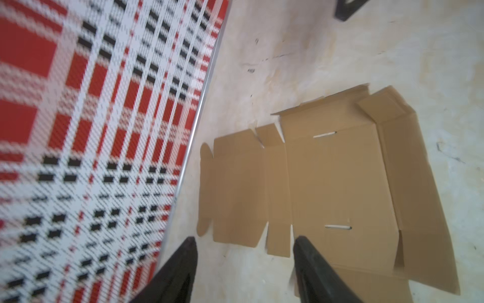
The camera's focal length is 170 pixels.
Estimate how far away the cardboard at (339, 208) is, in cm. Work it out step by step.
Actual span: about 38.6 cm
Edges: (220, 241), (434, 182)
Apparent span = sqrt((434 - 220)^2 + (241 - 182)^2) = 222 px
Depth = focal length * actual span / apparent span = 170 * 38.6 / 222 = 29.6 cm
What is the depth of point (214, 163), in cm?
45.7
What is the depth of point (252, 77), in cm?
43.5
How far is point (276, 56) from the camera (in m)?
0.404
